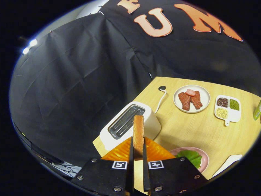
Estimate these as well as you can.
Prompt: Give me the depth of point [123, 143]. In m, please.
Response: about 0.112 m

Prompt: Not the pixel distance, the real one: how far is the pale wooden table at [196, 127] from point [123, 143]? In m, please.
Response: about 0.336 m

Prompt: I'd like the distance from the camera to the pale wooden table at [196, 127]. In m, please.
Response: about 0.280 m

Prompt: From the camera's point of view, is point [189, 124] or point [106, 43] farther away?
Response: point [106, 43]

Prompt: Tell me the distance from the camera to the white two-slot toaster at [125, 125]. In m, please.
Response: about 0.282 m

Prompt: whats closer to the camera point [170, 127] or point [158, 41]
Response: point [170, 127]

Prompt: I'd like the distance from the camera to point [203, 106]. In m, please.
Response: about 0.319 m

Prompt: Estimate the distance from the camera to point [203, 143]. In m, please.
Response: about 0.206 m

